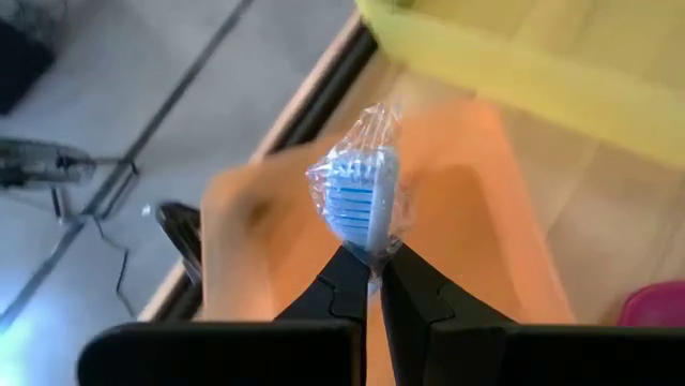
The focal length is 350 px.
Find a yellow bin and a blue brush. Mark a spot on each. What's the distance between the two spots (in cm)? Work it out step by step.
Yellow bin: pixel (589, 39), depth ~ 25.3 cm
Blue brush: pixel (360, 187), depth ~ 9.0 cm
Gap across the image ~ 21.0 cm
Depth gap = 25.3 - 9.0 = 16.3 cm
Distance = sqrt(gap across the image**2 + depth gap**2) = sqrt(21.0**2 + 16.3**2) = 26.6 cm
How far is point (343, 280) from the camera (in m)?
0.07
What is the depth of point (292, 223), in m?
0.28
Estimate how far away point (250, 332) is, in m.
0.04
